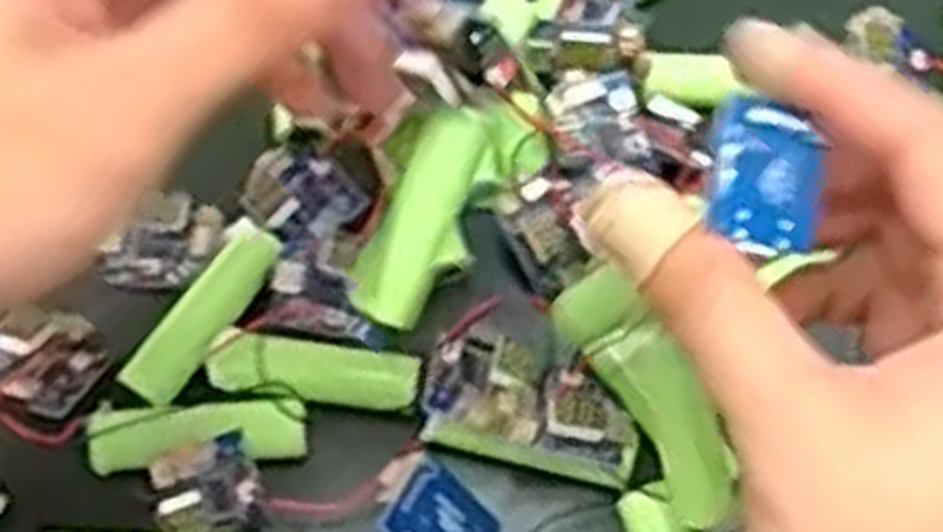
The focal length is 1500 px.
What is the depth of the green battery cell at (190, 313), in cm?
37.1
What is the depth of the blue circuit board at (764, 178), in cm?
28.9
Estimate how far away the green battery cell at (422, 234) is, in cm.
31.0
